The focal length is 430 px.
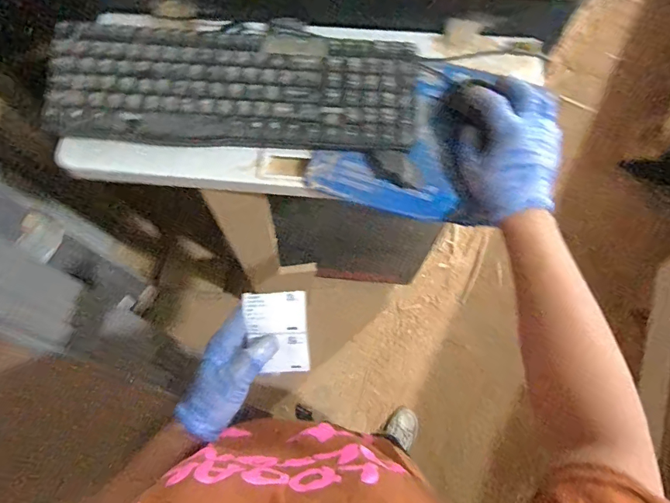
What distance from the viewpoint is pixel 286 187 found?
472 millimetres

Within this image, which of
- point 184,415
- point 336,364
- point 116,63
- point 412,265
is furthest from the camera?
point 336,364

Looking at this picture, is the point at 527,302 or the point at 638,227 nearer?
the point at 527,302

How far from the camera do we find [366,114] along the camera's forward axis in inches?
18.42

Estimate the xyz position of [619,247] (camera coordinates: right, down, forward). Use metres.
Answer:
(1.033, -0.014, 1.591)

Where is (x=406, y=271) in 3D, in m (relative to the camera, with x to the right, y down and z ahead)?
(0.217, 0.061, 1.312)

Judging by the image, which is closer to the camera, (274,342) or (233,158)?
(274,342)

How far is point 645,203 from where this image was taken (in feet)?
5.067

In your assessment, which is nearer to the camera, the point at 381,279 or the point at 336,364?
the point at 381,279

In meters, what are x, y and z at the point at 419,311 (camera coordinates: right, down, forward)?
(0.307, 0.220, 1.574)

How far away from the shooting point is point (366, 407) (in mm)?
1482

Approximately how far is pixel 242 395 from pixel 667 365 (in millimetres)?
1251

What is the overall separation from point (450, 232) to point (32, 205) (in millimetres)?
1357

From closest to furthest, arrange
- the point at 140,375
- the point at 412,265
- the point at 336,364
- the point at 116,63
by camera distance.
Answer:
the point at 116,63, the point at 140,375, the point at 412,265, the point at 336,364

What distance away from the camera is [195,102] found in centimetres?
45.8

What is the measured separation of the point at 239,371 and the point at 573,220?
5.947 feet

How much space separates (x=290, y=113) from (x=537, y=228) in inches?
10.92

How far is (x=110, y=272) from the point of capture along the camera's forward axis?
1374 millimetres

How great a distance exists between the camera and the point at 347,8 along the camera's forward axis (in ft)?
1.748

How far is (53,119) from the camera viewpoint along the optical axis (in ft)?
1.498

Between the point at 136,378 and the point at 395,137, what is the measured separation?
793 millimetres

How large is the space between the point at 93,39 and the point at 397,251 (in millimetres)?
913

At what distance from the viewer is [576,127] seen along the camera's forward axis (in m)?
1.894
